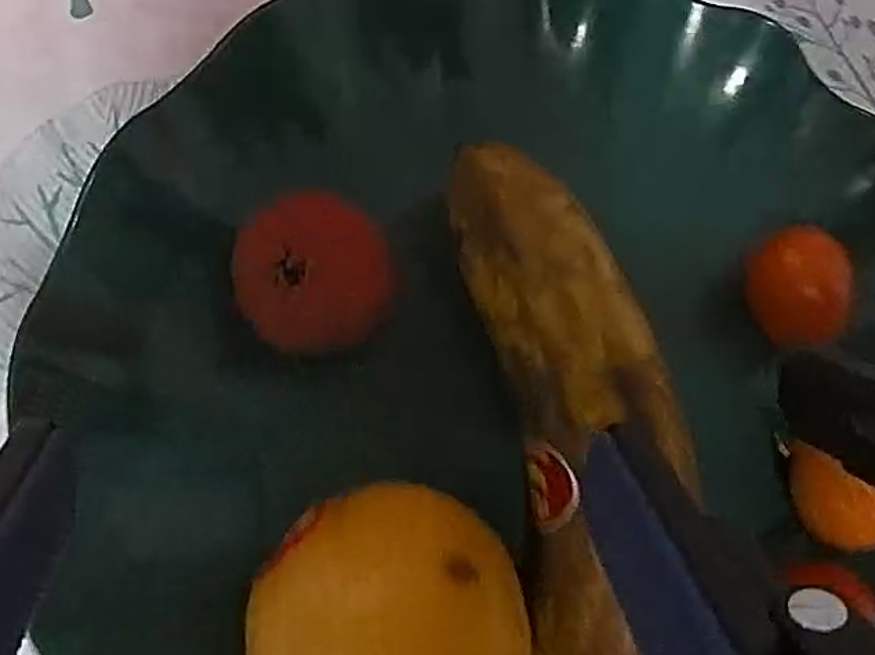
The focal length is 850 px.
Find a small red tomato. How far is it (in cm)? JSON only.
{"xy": [312, 269], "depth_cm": 16.7}
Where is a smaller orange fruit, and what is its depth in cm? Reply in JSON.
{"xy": [834, 505], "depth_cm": 15.5}
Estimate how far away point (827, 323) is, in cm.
17.7
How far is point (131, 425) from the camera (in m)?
0.17
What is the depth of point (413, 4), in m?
0.20
